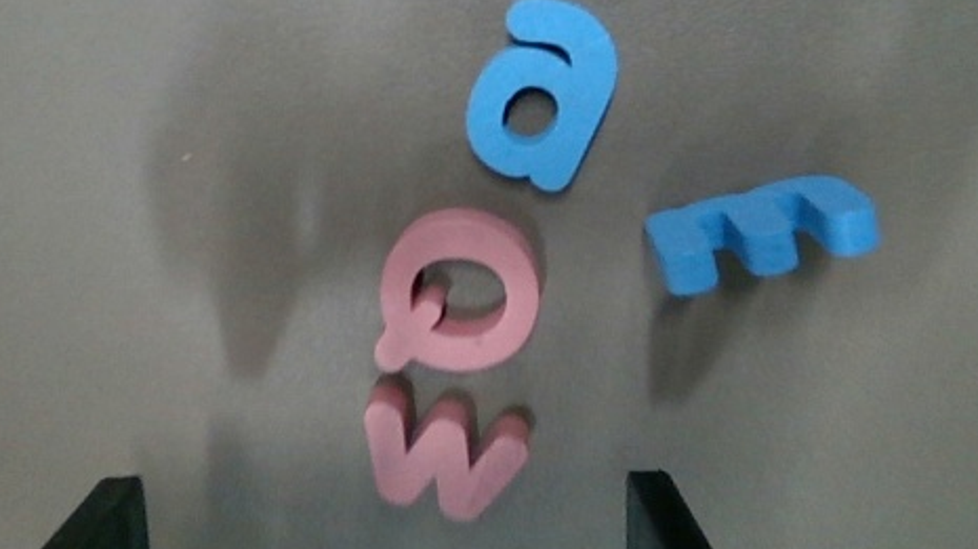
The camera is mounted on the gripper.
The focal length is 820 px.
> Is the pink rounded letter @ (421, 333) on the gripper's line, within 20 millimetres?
Nope
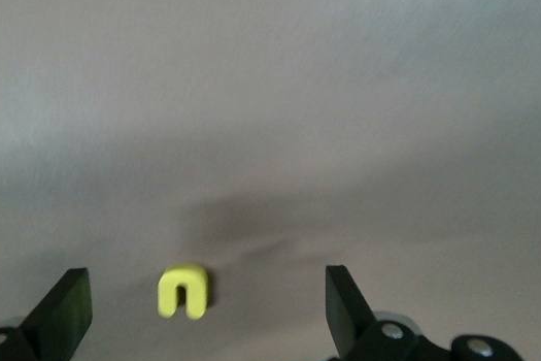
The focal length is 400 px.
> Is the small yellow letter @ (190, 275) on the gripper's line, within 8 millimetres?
Nope
